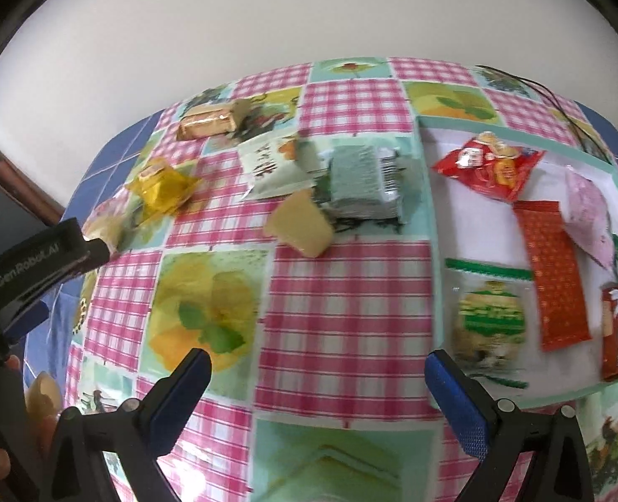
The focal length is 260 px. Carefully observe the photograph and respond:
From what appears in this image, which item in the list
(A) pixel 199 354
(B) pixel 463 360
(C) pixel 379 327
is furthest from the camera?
(C) pixel 379 327

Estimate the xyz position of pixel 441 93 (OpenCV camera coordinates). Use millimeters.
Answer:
(159, -198, 243)

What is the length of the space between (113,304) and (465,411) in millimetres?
308

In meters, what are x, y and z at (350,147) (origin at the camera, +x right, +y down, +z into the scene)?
(0.033, -0.083, 0.194)

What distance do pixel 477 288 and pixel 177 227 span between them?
261 mm

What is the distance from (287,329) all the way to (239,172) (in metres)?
0.168

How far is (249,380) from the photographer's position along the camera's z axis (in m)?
0.153

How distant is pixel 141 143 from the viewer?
1.235 ft

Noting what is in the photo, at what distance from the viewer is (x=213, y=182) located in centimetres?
25.5

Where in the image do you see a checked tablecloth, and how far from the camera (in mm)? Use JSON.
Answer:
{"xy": [344, 315], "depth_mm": 162}

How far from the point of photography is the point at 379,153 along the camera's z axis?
0.184m

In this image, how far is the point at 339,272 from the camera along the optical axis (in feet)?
0.578

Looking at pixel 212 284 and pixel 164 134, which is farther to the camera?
pixel 164 134

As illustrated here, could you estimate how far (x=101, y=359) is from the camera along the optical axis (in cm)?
18.9

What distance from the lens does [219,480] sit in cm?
11.7

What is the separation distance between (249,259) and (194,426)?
0.449ft

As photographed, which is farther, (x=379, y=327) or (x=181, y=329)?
(x=181, y=329)

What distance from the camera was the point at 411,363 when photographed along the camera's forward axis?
0.137 metres

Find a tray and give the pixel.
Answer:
(430,181)
